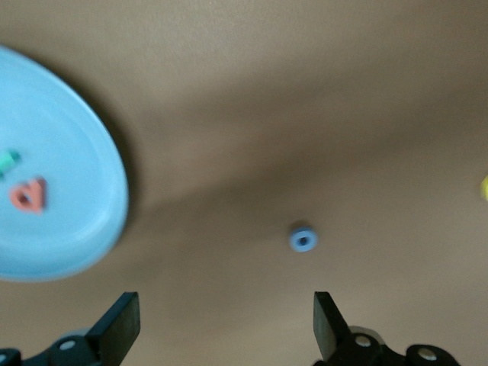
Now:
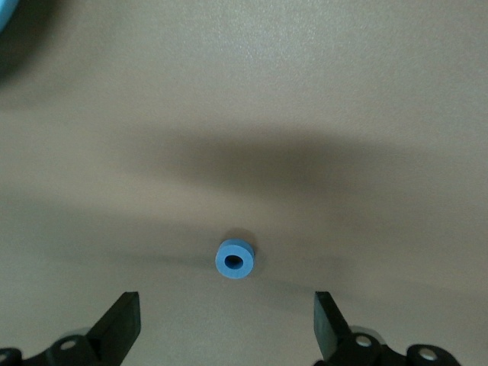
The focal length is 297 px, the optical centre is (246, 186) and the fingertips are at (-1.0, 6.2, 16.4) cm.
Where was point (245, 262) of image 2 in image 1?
[311, 239]
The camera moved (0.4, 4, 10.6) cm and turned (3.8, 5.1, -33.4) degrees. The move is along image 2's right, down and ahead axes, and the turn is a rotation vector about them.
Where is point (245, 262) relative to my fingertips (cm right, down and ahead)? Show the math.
Same point in image 1: (311, 239)
Lens distortion: small, but the shift is too small to rely on once the turn is undone
Depth ~ 18.6 cm
Right of the camera = (x - centre x) * depth / focal length = (245 - 246) * 18.6 / 297 = -0.1 cm
Down from the camera = (y - centre y) * depth / focal length = (262 - 186) * 18.6 / 297 = 4.8 cm
Offset = (right, down, depth) - fingertips = (-0.1, 4.8, 18.6) - (-1.0, 6.2, 16.4) = (0.9, -1.4, 2.2) cm
Would the fingertips close on that exact spot? no
